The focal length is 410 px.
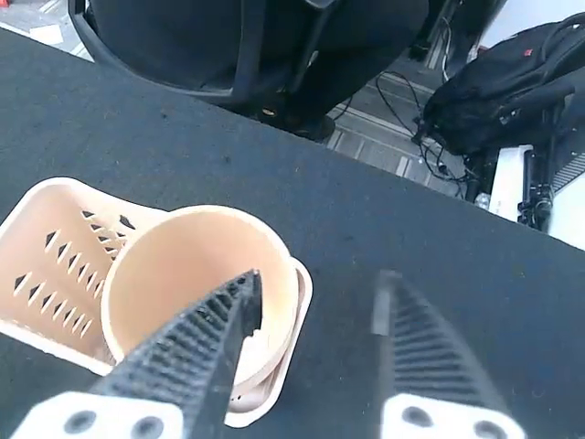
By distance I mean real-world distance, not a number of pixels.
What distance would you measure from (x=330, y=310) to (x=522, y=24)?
1.28 m

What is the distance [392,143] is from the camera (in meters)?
1.18

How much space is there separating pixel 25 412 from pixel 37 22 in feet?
4.14

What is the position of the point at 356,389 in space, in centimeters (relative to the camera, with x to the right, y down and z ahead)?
(5.3, 13.5, 32.0)

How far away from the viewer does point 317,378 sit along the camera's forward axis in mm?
321

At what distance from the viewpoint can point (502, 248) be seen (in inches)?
15.02

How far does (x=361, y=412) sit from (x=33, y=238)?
252 millimetres

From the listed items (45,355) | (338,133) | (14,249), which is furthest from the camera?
(338,133)

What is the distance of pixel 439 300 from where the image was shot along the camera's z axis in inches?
14.02

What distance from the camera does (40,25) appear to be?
3.922ft

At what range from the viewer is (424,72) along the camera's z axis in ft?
4.26

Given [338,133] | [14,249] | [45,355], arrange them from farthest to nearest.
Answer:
[338,133] → [45,355] → [14,249]

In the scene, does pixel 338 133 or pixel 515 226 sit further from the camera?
pixel 338 133

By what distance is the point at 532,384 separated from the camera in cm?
33.3

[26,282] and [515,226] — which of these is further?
[515,226]

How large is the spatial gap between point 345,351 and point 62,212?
227 mm

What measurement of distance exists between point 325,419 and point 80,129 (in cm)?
33.5

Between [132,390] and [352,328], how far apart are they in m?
0.28

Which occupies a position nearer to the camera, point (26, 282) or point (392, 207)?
point (26, 282)

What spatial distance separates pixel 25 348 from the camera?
30.9cm

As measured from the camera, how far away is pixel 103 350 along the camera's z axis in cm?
29.5

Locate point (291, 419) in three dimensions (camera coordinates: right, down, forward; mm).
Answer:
(3, 152, 308)

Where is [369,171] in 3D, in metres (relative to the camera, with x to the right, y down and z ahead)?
(0.080, -0.041, 0.404)
